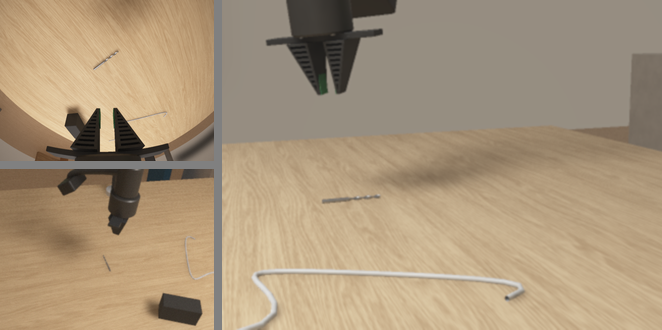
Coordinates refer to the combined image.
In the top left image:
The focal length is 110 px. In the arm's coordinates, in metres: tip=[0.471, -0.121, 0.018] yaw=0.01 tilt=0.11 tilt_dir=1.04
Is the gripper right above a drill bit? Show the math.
Drill bit: pixel (105, 61)
Going straight down, the gripper lands at: (102, 69)
Error right in the picture ≈ 0.005 m
Error up in the picture ≈ 0.020 m
Picture right, in the arm's axes = (cos(yaw), sin(yaw)) = (cos(0.01), sin(0.01)) = (1.000, 0.010)
Picture up, in the arm's axes = (-sin(yaw), cos(yaw)) = (-0.010, 1.000)
Move = error right × picture right + error up × picture up = 0.005 × (1.000, 0.010) + 0.020 × (-0.010, 1.000) = (0.005, 0.020) m
Target = tip + move = (0.471, -0.121) + (0.005, 0.020) = (0.476, -0.101) m
Length of the move = √(0.005² + 0.020²) = 0.021 m
Lined up (within 0.02 m)? 0.021 ≥ 0.02, so no
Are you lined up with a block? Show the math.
Block: pixel (74, 124)
Going straight down, the gripper lands at: (102, 69)
Error right in the picture ≈ -0.082 m
Error up in the picture ≈ -0.132 m
Picture right, in the arm's axes = (cos(yaw), sin(yaw)) = (cos(0.01), sin(0.01)) = (1.000, 0.010)
Picture up, in the arm's axes = (-sin(yaw), cos(yaw)) = (-0.010, 1.000)
Move = error right × picture right + error up × picture up = -0.082 × (1.000, 0.010) + (-0.132) × (-0.010, 1.000) = (-0.081, -0.133) m
Target = tip + move = (0.471, -0.121) + (-0.081, -0.133) = (0.390, -0.254) m
Length of the move = √((-0.081)² + (-0.133)²) = 0.156 m
Lined up (within 0.02 m)? 0.156 ≥ 0.02, so no
